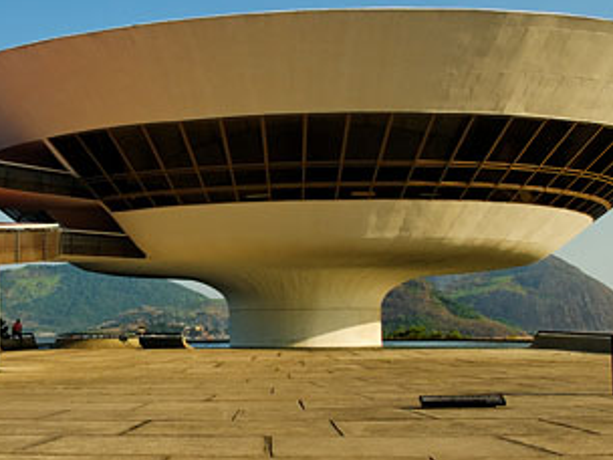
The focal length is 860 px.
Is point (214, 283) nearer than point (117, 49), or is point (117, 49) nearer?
point (117, 49)

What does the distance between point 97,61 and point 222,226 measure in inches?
390

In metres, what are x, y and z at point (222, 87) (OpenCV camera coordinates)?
(-3.20, -5.44, 32.78)

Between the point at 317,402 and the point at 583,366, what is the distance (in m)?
15.4

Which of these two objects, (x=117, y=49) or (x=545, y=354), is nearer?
(x=117, y=49)

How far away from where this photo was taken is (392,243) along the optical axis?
40.2 m

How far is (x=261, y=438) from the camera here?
10285 mm

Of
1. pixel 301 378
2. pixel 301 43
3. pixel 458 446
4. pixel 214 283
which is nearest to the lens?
pixel 458 446

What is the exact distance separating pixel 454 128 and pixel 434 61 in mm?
3393

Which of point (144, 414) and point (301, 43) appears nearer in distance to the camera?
point (144, 414)

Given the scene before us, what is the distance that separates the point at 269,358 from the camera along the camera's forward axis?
3523cm

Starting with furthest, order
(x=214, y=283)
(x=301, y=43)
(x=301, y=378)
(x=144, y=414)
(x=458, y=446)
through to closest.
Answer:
1. (x=214, y=283)
2. (x=301, y=43)
3. (x=301, y=378)
4. (x=144, y=414)
5. (x=458, y=446)

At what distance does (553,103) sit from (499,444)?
89.8ft

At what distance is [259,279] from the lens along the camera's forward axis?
148 feet

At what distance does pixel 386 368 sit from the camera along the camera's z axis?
27902 mm

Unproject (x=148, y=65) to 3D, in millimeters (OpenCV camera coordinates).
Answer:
(-6037, -6294, 32439)

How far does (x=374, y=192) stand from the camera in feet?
123

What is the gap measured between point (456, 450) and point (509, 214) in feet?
107

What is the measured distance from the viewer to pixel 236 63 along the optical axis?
32.1 m

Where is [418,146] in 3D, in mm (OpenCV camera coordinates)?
(4412, -3368, 35617)

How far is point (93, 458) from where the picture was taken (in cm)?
843

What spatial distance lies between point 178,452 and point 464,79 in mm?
26904

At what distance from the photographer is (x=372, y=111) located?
33756mm
